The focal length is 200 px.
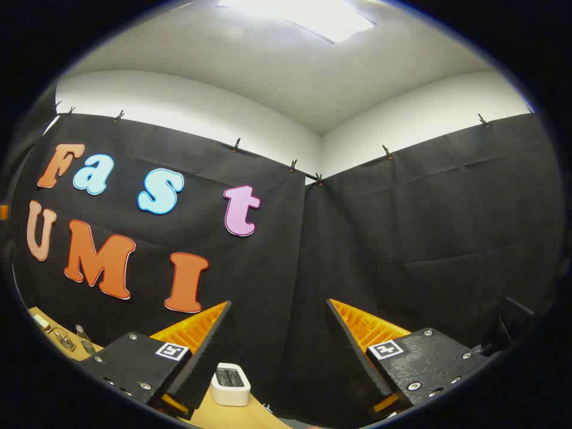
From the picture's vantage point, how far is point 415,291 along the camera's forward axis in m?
0.496

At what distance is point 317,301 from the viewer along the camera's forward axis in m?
0.831

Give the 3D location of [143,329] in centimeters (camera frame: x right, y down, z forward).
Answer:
(-60.4, 55.8, 49.7)

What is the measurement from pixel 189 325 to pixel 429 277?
2.233 feet

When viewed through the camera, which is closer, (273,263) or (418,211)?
(418,211)

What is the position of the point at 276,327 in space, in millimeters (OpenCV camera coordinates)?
(-40, 632, 793)

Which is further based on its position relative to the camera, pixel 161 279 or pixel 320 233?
pixel 320 233

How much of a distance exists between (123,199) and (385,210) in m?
1.138

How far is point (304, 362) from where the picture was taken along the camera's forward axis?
2.171ft

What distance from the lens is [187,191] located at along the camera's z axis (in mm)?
785

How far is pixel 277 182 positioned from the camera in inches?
42.17

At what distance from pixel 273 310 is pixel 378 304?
491mm

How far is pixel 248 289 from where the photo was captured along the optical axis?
0.791 m

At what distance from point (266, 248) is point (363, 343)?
0.833m

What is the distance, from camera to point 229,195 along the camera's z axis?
2.875 feet

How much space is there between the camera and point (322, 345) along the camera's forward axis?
25.77 inches

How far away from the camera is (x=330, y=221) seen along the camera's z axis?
3.293ft

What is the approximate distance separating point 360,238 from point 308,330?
0.563 m

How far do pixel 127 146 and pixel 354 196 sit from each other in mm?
1203

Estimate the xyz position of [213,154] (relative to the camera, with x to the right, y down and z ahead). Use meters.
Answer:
(-0.382, -0.366, 0.914)

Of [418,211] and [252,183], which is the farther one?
[252,183]
